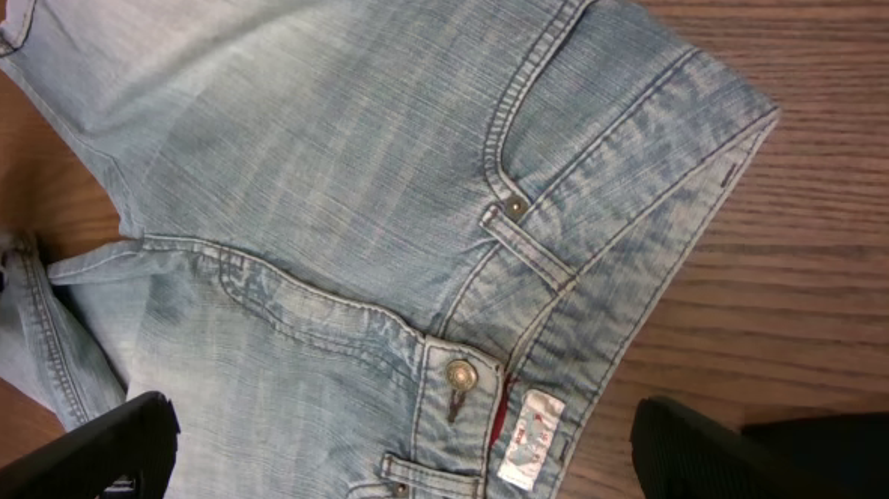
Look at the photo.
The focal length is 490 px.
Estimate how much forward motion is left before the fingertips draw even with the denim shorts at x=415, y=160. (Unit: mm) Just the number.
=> 192
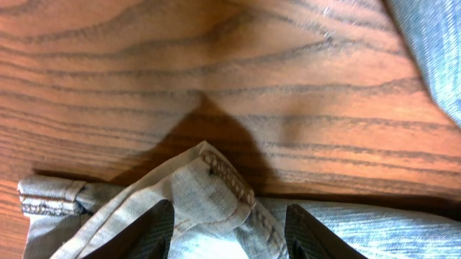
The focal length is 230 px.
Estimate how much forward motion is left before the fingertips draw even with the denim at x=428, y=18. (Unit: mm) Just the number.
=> 15
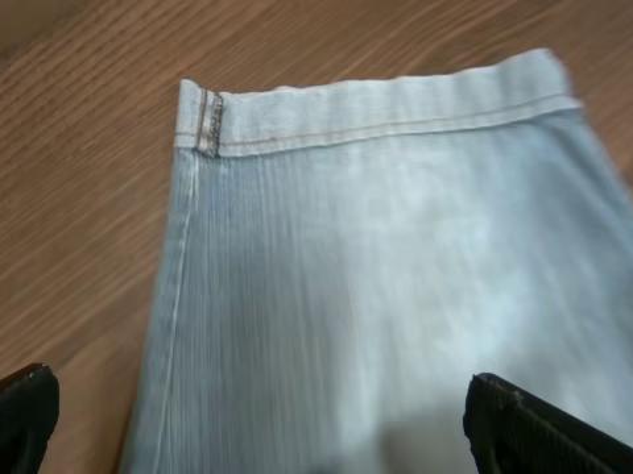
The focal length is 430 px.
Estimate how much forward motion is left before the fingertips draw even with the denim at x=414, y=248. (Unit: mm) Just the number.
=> 105
